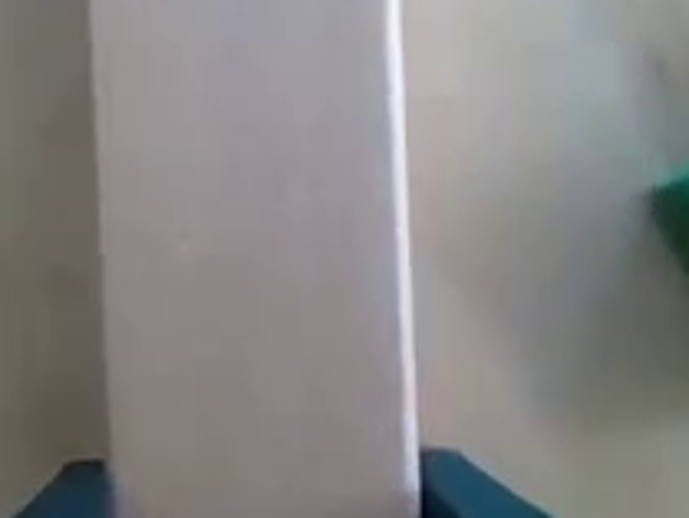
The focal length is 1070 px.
What's the distance from my viewpoint to the surface at (192, 430)? Measure in millimeters.
Answer: 90 millimeters.
please estimate depth for the surface at (295, 476)
Measure in millimeters.
Answer: 91 millimeters.
What's the spatial distance between the surface at (291, 433) and the surface at (149, 127)? Measure in millimeters.
Answer: 29 millimeters.
Estimate depth: the surface at (341, 133). Measure in millimeters.
Answer: 91 millimeters.
How far are the surface at (380, 255) and the surface at (295, 476) from each other? Measure in millimeters.
Answer: 20 millimeters.
